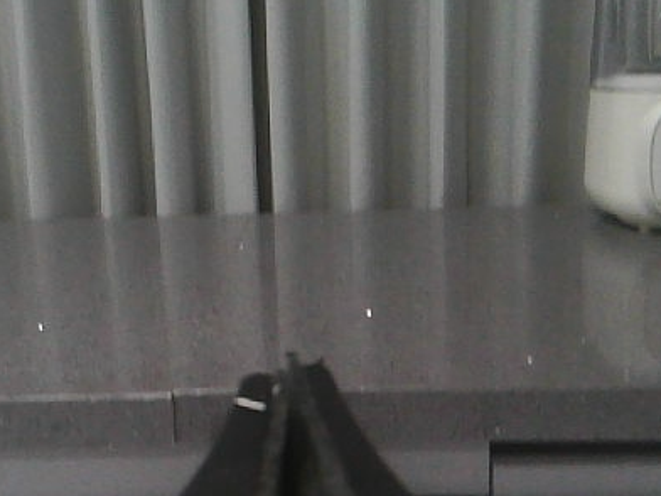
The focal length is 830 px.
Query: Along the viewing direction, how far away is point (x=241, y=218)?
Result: 116.8 centimeters
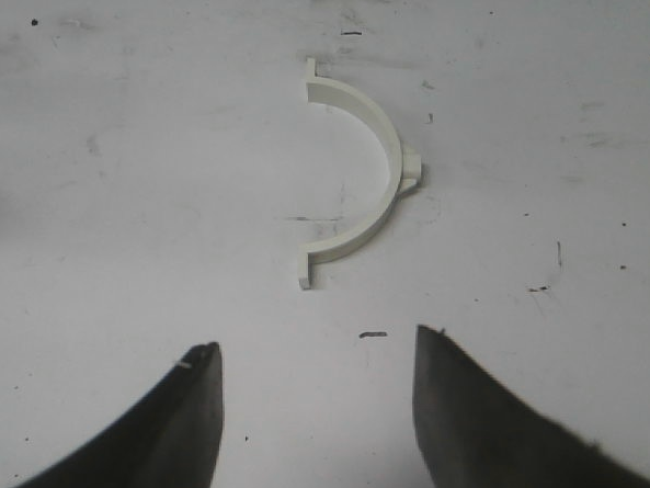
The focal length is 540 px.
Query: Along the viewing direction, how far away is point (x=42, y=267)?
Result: 32.9 centimeters
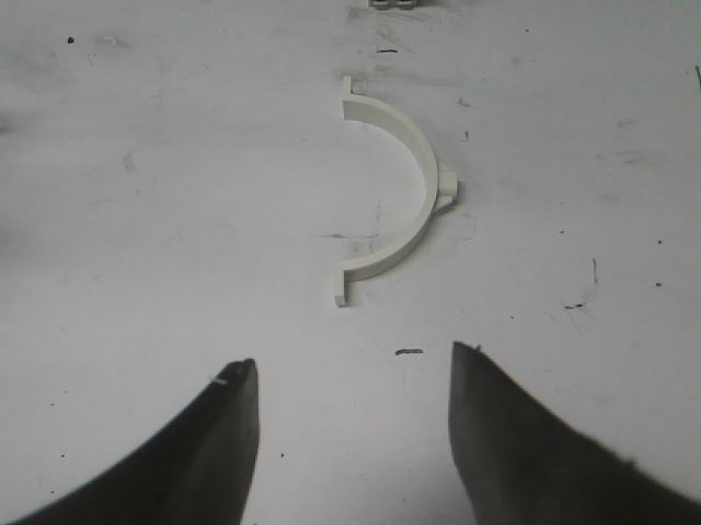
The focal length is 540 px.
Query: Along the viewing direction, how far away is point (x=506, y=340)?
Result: 30.6 centimeters
